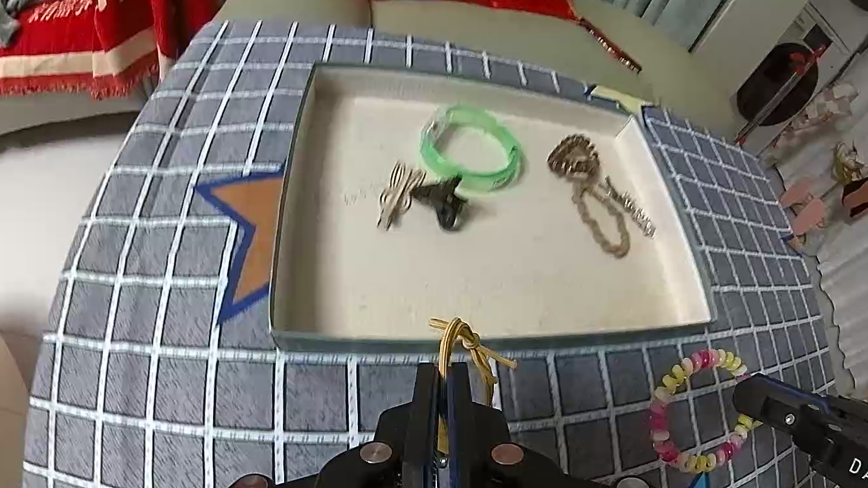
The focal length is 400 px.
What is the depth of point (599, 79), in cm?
57.0
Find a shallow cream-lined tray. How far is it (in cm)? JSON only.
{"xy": [523, 271], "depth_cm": 25.4}
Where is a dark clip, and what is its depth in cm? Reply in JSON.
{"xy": [437, 195], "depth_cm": 24.9}
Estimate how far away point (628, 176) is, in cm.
33.3
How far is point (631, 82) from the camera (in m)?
0.59
